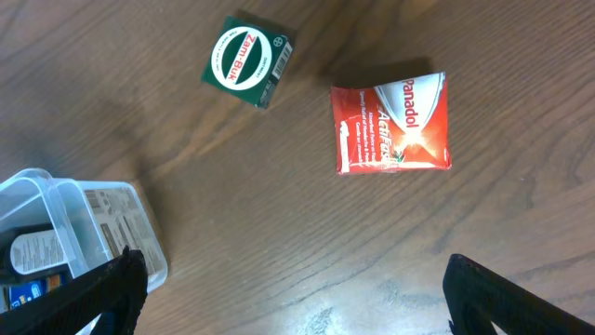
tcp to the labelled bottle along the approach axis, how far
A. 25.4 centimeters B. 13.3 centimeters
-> B
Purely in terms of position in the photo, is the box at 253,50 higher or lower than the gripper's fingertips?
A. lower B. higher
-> B
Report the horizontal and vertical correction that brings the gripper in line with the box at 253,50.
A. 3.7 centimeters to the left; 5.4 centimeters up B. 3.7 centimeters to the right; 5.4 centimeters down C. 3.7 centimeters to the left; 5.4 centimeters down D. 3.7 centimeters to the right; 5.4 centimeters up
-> A
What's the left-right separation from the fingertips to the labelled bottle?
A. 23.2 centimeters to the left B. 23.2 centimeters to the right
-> A
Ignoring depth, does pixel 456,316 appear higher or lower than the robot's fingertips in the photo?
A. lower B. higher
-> A
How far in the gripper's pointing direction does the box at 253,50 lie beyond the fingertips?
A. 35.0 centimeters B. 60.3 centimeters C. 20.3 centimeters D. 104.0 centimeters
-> C
